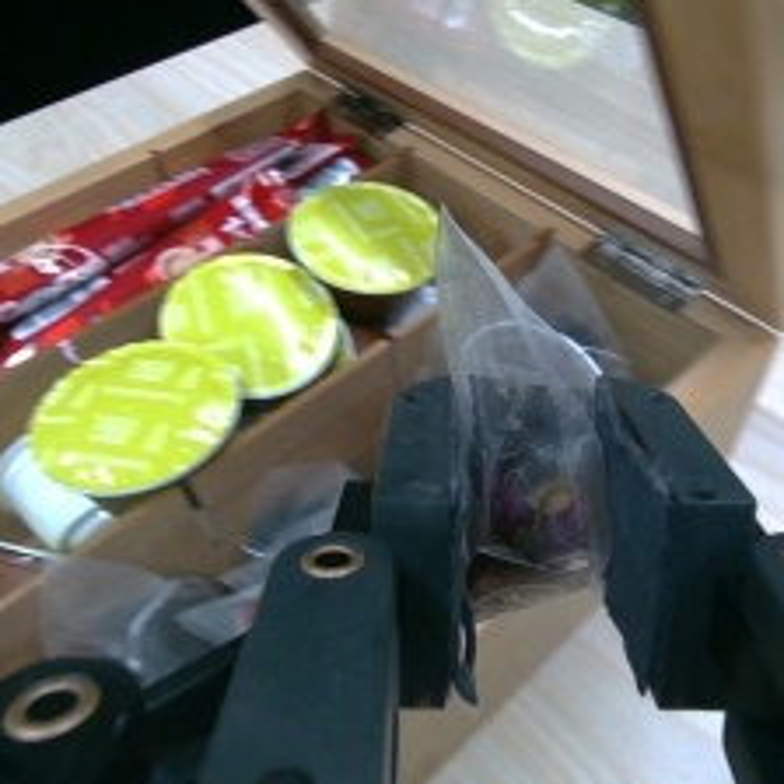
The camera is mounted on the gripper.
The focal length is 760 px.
(1) Teleop here, how wide is the lid at (134, 414) so I can set the jaws, in centimeters? Digits only.
Solution: 5.2
